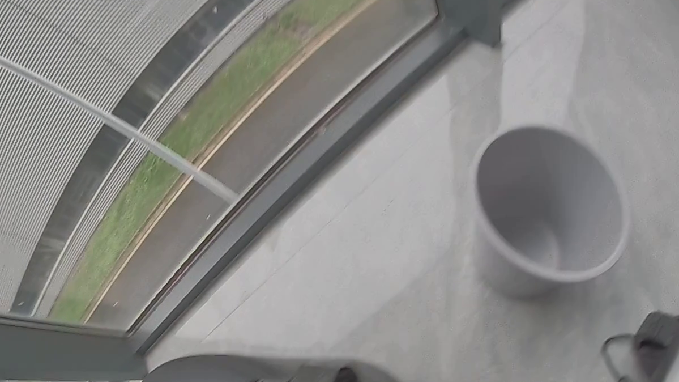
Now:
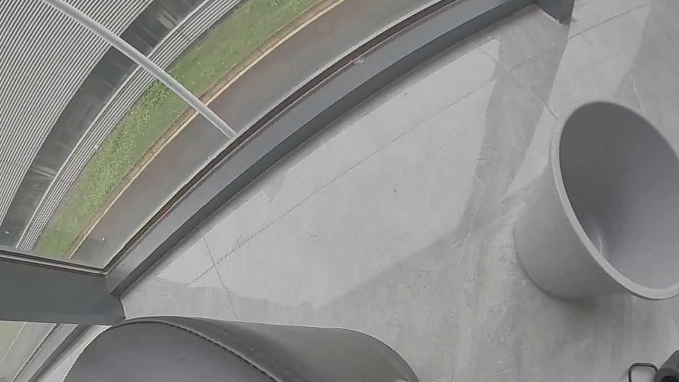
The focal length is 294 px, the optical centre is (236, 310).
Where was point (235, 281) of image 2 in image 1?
[244, 331]
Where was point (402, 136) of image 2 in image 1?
[367, 188]
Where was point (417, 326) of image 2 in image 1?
[402, 346]
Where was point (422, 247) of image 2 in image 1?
[395, 279]
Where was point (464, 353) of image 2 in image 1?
[446, 362]
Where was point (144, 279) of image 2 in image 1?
[164, 338]
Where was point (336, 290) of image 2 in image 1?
[330, 326]
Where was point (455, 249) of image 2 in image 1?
[423, 276]
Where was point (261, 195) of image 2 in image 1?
[257, 255]
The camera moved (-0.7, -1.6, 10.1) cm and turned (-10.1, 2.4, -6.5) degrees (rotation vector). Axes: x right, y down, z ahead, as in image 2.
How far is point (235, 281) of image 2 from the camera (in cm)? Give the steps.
Same point in image 1: (244, 331)
Lens distortion: small
Without the rotation = (244, 331) rotated by (10.1, -2.4, 6.5) degrees = (232, 279)
Shift in x = 232 - 235 = -3 px, too small to triangulate
Depth by eye ≈ 64.2 cm
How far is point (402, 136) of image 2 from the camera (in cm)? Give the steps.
Same point in image 1: (367, 188)
Lens distortion: too large to triangulate
Depth by eye ≈ 46.3 cm
